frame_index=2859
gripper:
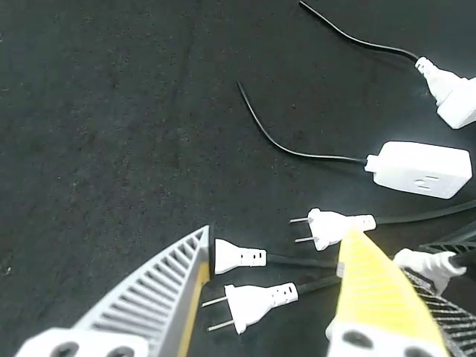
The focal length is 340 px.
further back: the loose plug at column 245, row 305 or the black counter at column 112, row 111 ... the black counter
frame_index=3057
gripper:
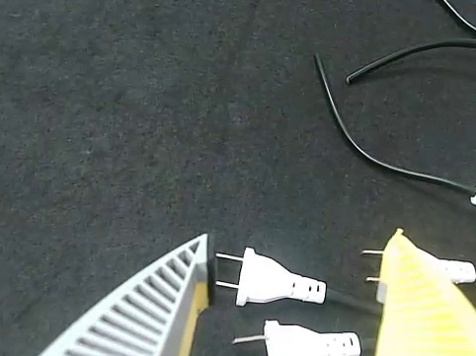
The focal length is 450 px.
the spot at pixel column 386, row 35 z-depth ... 27.6 centimeters
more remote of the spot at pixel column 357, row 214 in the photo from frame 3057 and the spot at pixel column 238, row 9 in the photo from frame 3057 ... the spot at pixel column 238, row 9 in the photo from frame 3057
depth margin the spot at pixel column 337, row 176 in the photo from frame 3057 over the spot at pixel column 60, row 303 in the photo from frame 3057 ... 3.6 centimeters
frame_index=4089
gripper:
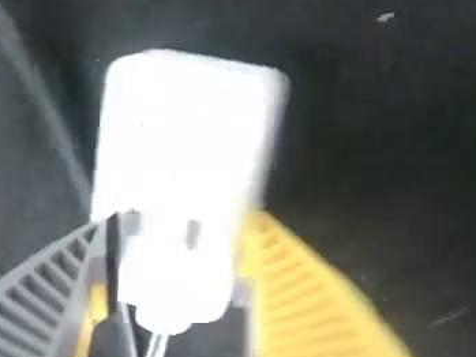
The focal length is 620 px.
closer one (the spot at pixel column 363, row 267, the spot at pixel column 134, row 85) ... the spot at pixel column 134, row 85
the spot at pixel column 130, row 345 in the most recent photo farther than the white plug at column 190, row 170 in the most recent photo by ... 3.0 centimeters
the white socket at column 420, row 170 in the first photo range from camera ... 20.1 centimeters
